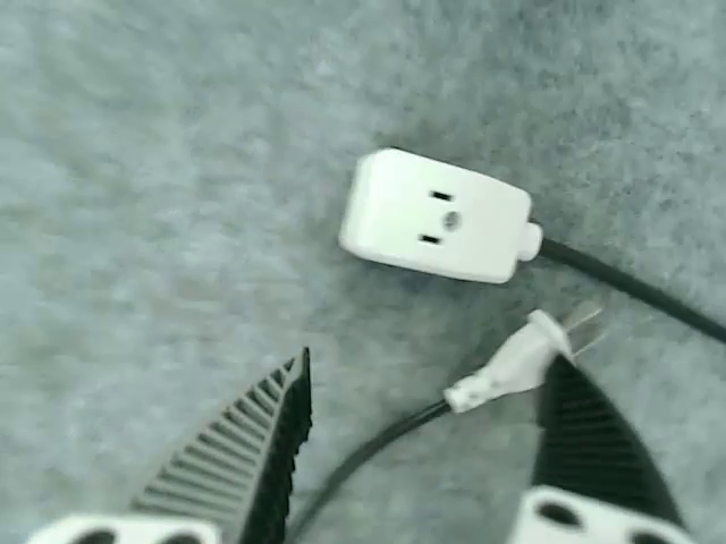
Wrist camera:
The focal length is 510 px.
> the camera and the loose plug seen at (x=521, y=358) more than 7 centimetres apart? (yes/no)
Yes
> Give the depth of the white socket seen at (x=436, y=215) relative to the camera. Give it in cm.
Looks like 14.1 centimetres.
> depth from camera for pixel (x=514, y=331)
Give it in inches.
6.7 inches, roughly.
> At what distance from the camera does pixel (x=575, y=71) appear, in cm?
Close to 16.7 centimetres.
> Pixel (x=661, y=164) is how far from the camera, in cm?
Estimated at 17.5 centimetres.
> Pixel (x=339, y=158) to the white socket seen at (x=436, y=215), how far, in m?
Around 0.037 metres, point to point.
